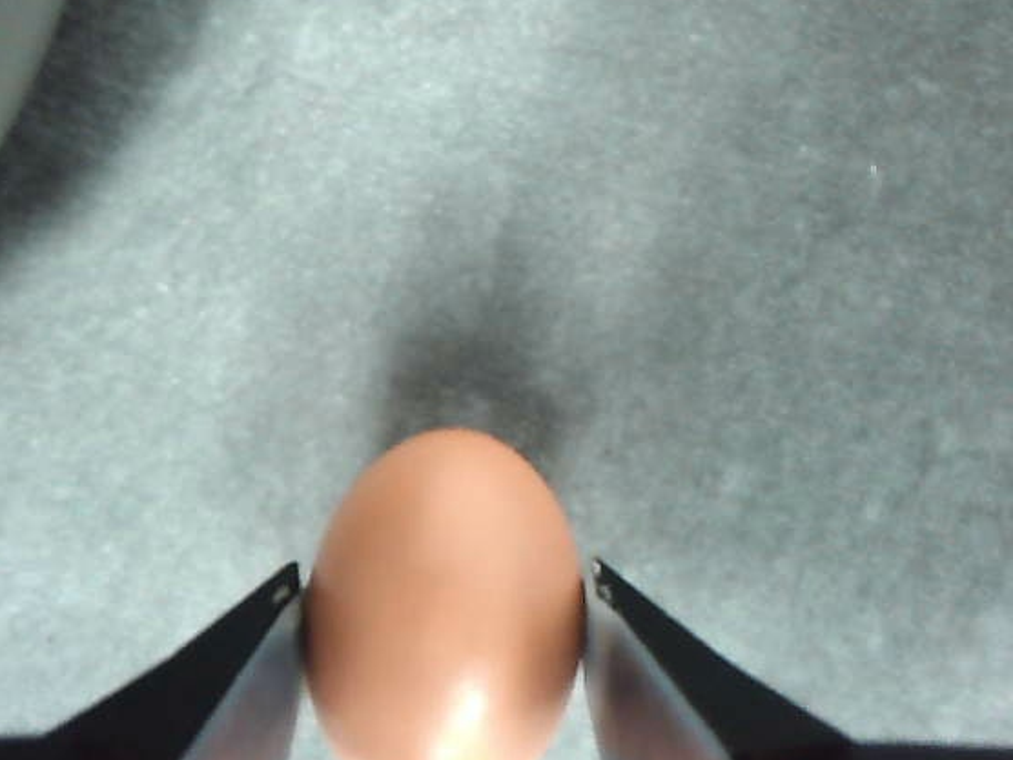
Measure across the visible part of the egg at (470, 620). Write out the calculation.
Real size: about 4.0 cm
Edges: (305, 620), (583, 620)
Size in the image = 583 - 305 = 278 px
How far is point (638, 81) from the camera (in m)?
0.138
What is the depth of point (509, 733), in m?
0.106
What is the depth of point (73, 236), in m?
0.148
